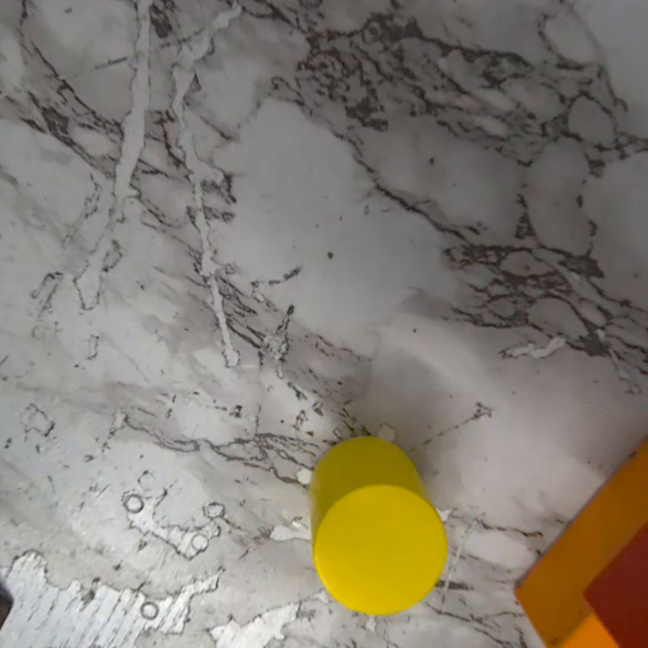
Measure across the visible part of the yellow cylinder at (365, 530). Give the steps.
Physical size ≈ 2.8 cm
Opposite edges: (312, 557), (428, 499)
Size in the image = √((428 − 312)² + (557 − 499)²) = 130 px
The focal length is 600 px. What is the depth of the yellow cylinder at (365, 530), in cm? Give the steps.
Distance = focal length × physical size / size in the image = 600 × 2.8 / 130 = 12.9 cm
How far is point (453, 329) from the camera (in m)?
0.15
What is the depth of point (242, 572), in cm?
16.9
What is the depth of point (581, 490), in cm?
16.2
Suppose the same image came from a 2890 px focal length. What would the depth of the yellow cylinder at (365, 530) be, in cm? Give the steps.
Distance = focal length × physical size / size in the image = 2890 × 2.8 / 130 = 62.2 cm
